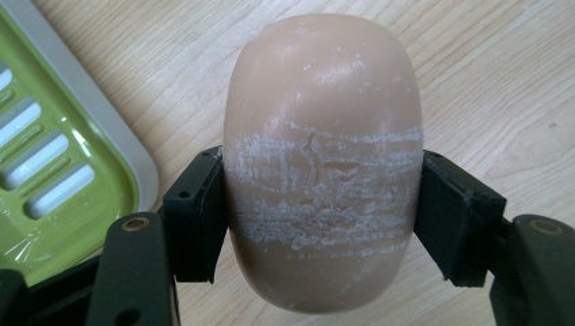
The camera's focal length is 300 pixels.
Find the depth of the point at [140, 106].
about 13.5 cm
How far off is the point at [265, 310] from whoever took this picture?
about 15.8 cm
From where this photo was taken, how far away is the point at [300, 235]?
about 7.1 cm
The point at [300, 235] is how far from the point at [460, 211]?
about 3.7 cm
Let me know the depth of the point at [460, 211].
about 6.7 cm
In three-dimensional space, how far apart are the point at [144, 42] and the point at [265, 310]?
about 14.4 cm
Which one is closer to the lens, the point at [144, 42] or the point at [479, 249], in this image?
the point at [479, 249]
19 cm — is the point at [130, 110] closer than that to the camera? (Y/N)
Y
